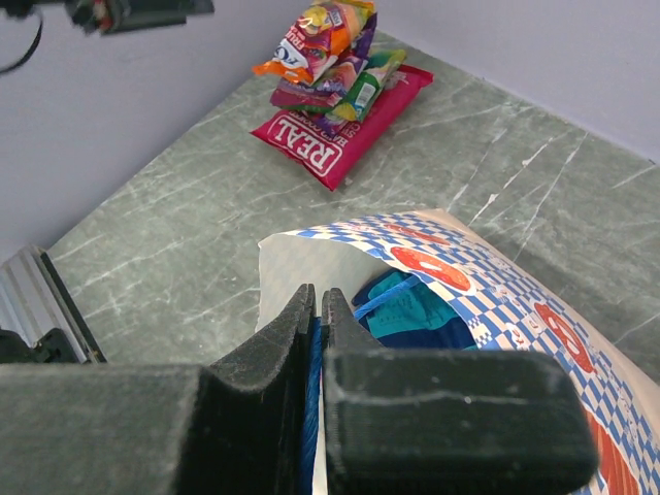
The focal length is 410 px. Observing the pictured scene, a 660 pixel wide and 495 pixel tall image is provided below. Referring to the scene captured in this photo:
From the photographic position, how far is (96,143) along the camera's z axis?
67.6cm

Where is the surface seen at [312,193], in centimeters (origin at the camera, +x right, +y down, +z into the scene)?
(-3.8, -7.8, 61.8)

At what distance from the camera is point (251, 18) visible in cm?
73.5

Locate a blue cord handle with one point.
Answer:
[311,414]

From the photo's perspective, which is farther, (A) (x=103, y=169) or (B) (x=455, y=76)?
(A) (x=103, y=169)

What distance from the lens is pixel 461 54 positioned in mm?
645

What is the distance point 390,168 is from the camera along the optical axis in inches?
23.87

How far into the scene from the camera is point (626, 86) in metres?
0.48

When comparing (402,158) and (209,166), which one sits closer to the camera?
(402,158)

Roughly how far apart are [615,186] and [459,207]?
0.645 ft

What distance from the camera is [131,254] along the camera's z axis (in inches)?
25.54

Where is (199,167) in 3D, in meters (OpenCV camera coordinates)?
(-0.238, -0.133, 0.696)

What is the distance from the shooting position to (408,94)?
61.1cm

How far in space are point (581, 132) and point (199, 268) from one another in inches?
22.90

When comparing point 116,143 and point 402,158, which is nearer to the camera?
point 402,158

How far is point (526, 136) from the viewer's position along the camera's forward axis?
578 millimetres

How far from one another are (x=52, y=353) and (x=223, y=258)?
28.3 centimetres

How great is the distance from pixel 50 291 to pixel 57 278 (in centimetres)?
2.4
